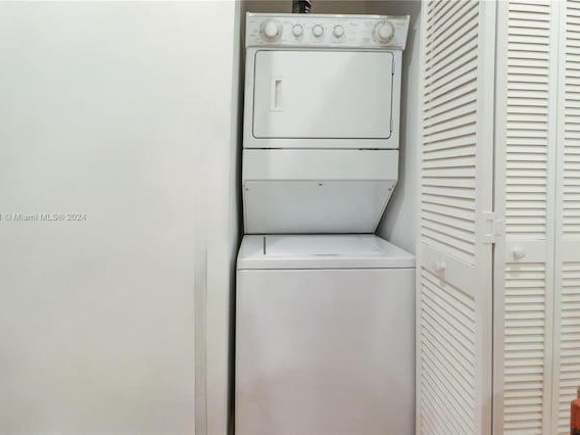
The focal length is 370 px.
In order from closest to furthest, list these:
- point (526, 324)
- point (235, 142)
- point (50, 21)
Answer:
point (526, 324), point (50, 21), point (235, 142)

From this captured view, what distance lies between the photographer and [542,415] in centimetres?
102

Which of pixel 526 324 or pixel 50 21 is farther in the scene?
pixel 50 21

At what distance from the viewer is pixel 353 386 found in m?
1.52

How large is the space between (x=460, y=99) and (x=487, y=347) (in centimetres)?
75

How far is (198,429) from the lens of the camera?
4.54ft

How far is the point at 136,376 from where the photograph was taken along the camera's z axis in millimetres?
1341

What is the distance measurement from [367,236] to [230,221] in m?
0.86

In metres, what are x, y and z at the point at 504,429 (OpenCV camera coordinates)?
(0.60, 0.60, 1.05)

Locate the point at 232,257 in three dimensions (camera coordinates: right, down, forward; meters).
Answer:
(-0.25, 0.17, 1.58)

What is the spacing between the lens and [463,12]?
1.16 metres

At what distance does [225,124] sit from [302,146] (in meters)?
0.46

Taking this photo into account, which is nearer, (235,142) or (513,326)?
(513,326)

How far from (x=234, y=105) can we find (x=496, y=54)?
38.1 inches

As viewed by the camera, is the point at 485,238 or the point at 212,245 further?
the point at 212,245

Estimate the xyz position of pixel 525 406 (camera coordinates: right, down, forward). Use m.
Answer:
(0.66, 0.53, 1.04)

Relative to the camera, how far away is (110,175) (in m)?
1.31

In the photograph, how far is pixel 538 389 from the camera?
103 cm

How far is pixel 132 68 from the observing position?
129 centimetres

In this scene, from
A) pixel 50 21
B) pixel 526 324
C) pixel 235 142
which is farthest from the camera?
pixel 235 142

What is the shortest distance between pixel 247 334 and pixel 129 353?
444mm

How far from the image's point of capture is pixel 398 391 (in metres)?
1.54

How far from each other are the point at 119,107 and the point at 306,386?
1.29 metres
